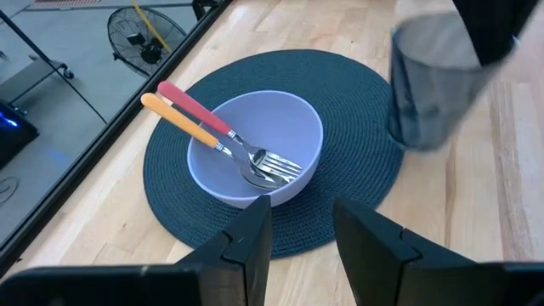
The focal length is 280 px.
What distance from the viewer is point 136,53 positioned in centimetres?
171.5

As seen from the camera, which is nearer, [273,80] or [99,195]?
[99,195]

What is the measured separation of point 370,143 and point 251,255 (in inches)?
12.04

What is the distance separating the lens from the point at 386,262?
6.4 cm

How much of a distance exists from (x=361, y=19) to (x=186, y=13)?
9.167 ft

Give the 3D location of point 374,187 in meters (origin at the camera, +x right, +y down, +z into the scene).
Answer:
(0.111, 0.035, 0.304)

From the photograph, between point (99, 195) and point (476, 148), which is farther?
point (99, 195)

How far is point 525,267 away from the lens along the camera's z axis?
3.5 cm

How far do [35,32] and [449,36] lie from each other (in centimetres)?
443.3

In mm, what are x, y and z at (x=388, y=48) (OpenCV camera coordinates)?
(188, -177, 449)

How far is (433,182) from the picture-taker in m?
0.30

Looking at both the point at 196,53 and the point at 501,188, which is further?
the point at 196,53

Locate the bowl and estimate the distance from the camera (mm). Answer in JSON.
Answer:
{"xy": [293, 136], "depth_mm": 329}

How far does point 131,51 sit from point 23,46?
2391 millimetres

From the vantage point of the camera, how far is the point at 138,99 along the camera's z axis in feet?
1.58

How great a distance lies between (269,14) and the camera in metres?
0.60

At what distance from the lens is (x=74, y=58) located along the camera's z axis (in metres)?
2.64

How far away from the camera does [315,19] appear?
0.55 meters
